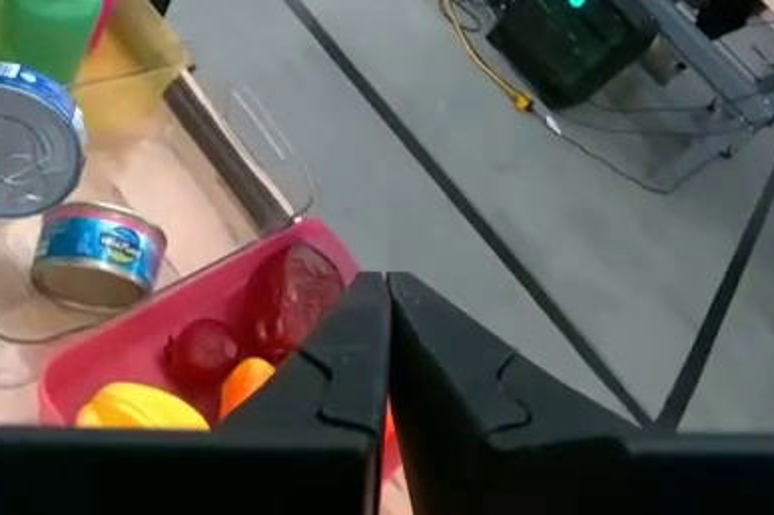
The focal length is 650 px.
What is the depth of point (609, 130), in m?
3.053
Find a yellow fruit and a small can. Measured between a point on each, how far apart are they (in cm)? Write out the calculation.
Yellow fruit: pixel (130, 404), depth ≈ 39.4 cm
Small can: pixel (98, 252), depth ≈ 40.8 cm
Difference in the image plane ≈ 9.4 cm
Depth difference = 40.8 − 39.4 = 1.4 cm
Distance = √(difference in the image plane² + depth difference²) = √(9.4² + 1.4²) = 9.5 cm
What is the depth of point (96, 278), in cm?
41.8
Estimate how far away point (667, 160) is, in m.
3.195
